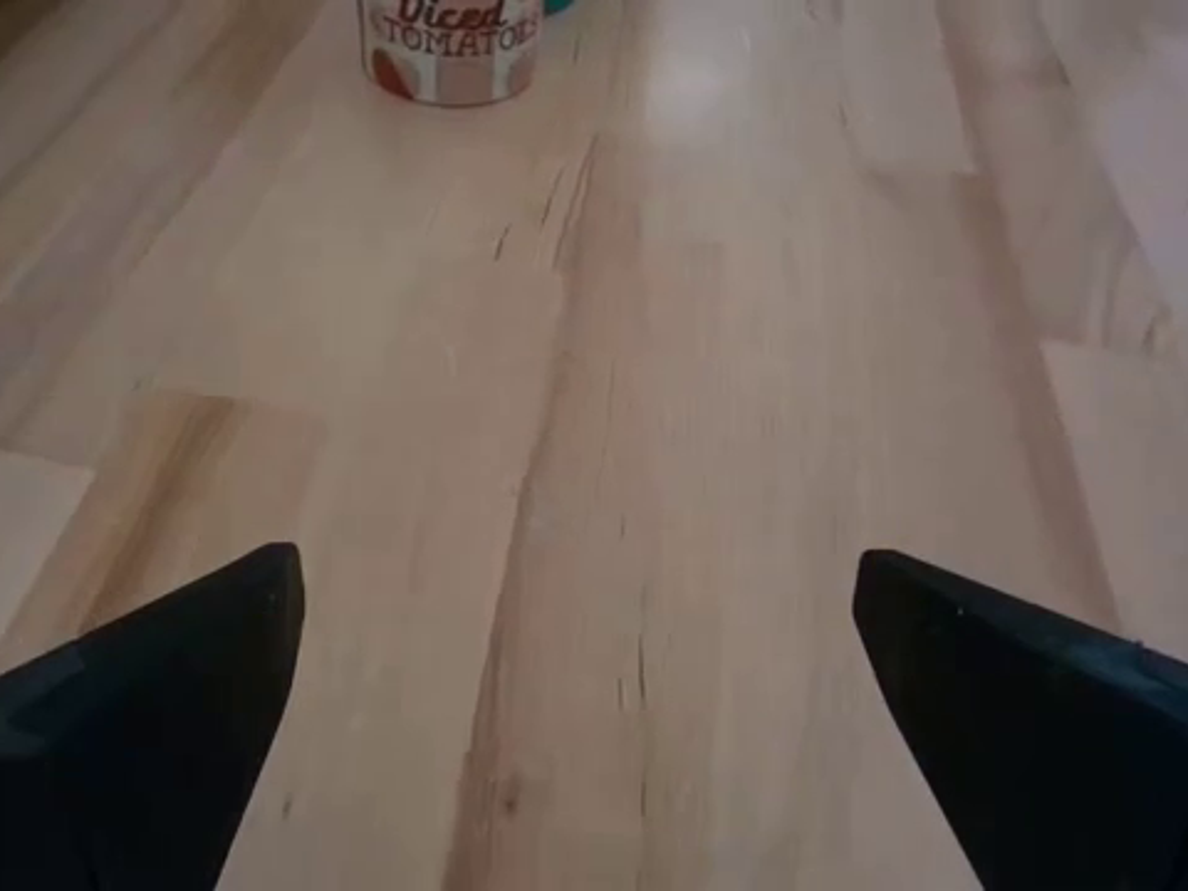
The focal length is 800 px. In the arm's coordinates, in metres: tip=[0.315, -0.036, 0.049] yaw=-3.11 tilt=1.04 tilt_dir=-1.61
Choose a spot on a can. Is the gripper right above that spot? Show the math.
Can: at (446, 48)
Spot straight below the gripper: (544, 744)
Gap right in the image ≈ -0.033 m
Gap up in the image ≈ 0.210 m
Image right, in the arm's axes = (cos(yaw), sin(yaw)) = (cos(-3.11), sin(-3.11)) = (-1.000, -0.032)
Image up, in the arm's axes = (-sin(yaw), cos(yaw)) = (0.032, -1.000)
Move = gap right × image right + gap up × image up = -0.033 × (-1.000, -0.032) + 0.210 × (0.032, -1.000) = (0.040, -0.209) m
Goal = tip + move = (0.315, -0.036) + (0.040, -0.209) = (0.355, -0.245) m
Distance to move = √(0.040² + (-0.209)²) = 0.213 m
Lined up (within 0.02 m)? 0.213 ≥ 0.02, so no
